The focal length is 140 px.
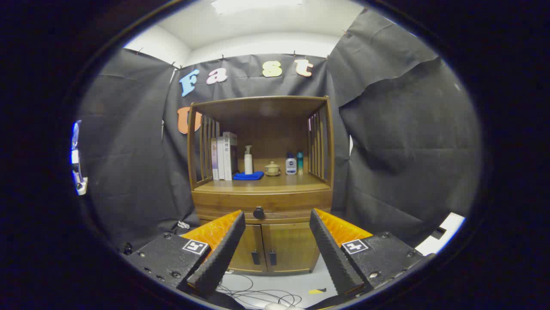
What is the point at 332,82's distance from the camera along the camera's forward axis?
109.2 centimetres

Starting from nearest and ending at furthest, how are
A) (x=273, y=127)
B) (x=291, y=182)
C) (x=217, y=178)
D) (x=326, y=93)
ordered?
(x=291, y=182), (x=217, y=178), (x=273, y=127), (x=326, y=93)

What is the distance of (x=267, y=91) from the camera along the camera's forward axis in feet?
3.69

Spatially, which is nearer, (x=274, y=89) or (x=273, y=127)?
(x=273, y=127)

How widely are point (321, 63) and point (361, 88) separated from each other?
0.80 meters

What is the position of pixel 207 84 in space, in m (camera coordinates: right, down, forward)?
(-0.712, -0.829, 1.049)

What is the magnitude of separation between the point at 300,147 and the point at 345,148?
0.50 meters

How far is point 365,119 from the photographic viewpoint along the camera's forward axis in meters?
0.79

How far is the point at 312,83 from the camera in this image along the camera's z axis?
1139 mm

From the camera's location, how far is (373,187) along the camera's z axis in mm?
751

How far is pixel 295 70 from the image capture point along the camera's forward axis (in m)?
1.15

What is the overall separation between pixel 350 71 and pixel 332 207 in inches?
52.91

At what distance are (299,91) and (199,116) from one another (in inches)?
36.62

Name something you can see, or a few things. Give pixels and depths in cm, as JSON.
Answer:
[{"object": "pump bottle", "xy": [248, 160], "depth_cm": 76.3}, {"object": "small lidded pot", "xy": [273, 169], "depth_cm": 73.8}, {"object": "drawer", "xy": [262, 210], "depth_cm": 43.7}, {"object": "desk stand books", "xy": [224, 156], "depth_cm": 64.6}]

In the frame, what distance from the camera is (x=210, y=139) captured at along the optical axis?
2.099ft

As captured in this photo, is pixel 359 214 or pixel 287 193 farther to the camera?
pixel 359 214

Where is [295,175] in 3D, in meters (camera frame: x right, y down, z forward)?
(0.093, 0.113, 0.767)

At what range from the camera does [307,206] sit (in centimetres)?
46.4
